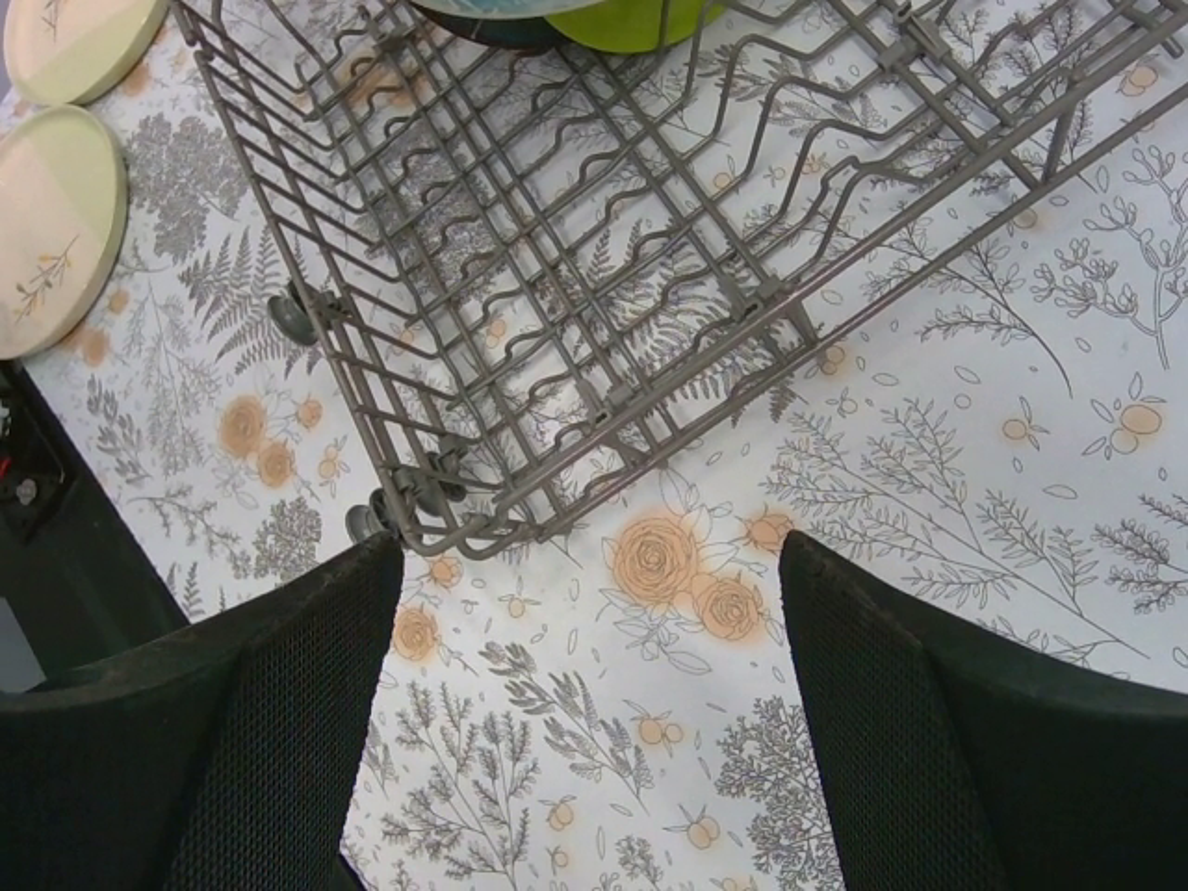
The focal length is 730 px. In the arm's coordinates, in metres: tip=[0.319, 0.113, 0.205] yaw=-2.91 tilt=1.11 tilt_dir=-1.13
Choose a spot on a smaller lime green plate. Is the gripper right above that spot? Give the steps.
Smaller lime green plate: at (613, 26)
Spot straight below the gripper: (761, 575)
Gap right in the picture ≈ -0.053 m
Gap up in the picture ≈ 0.265 m
Picture right, in the arm's axes = (cos(yaw), sin(yaw)) = (cos(-2.91), sin(-2.91)) = (-0.973, -0.230)
Picture up, in the arm's axes = (-sin(yaw), cos(yaw)) = (0.230, -0.973)
Move = gap right × picture right + gap up × picture up = -0.053 × (-0.973, -0.230) + 0.265 × (0.230, -0.973) = (0.113, -0.246) m
Goal = tip + move = (0.319, 0.113) + (0.113, -0.246) = (0.432, -0.133) m
Length of the move = √(0.113² + (-0.246)²) = 0.271 m
Lined up (within 0.02 m)? 0.271 ≥ 0.02, so no
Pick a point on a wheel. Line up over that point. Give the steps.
Wheel: at (286, 310)
Spot straight below the gripper: (761, 575)
Gap right in the picture ≈ -0.198 m
Gap up in the picture ≈ 0.122 m
Picture right, in the arm's axes = (cos(yaw), sin(yaw)) = (cos(-2.91), sin(-2.91)) = (-0.973, -0.230)
Picture up, in the arm's axes = (-sin(yaw), cos(yaw)) = (0.230, -0.973)
Move = gap right × picture right + gap up × picture up = -0.198 × (-0.973, -0.230) + 0.122 × (0.230, -0.973) = (0.221, -0.073) m
Goal = tip + move = (0.319, 0.113) + (0.221, -0.073) = (0.540, 0.040) m
Length of the move = √(0.221² + (-0.073)²) = 0.233 m
Already lined up (within 0.02 m)? 0.233 ≥ 0.02, so no
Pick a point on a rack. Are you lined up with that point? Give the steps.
Rack: at (550, 283)
Spot straight below the gripper: (761, 575)
Gap right in the picture ≈ -0.103 m
Gap up in the picture ≈ 0.154 m
Picture right, in the arm's axes = (cos(yaw), sin(yaw)) = (cos(-2.91), sin(-2.91)) = (-0.973, -0.230)
Picture up, in the arm's axes = (-sin(yaw), cos(yaw)) = (0.230, -0.973)
Move = gap right × picture right + gap up × picture up = -0.103 × (-0.973, -0.230) + 0.154 × (0.230, -0.973) = (0.136, -0.126) m
Goal = tip + move = (0.319, 0.113) + (0.136, -0.126) = (0.455, -0.013) m
Length of the move = √(0.136² + (-0.126)²) = 0.185 m
Lined up (within 0.02 m)? 0.185 ≥ 0.02, so no
